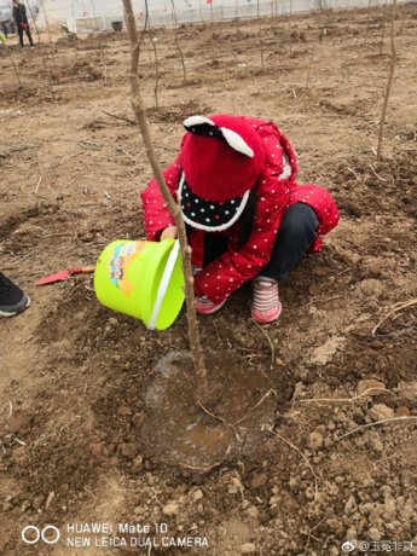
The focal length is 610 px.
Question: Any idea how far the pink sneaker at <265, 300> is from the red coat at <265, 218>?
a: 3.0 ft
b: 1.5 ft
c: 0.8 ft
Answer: c: 0.8 ft

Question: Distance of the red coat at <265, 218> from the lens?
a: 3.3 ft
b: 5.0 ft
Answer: b: 5.0 ft

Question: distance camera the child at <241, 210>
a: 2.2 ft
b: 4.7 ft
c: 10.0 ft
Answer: b: 4.7 ft

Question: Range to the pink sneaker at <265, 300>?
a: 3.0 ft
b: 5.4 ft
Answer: b: 5.4 ft

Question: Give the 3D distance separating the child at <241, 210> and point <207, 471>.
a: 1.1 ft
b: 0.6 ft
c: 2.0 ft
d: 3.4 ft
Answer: c: 2.0 ft

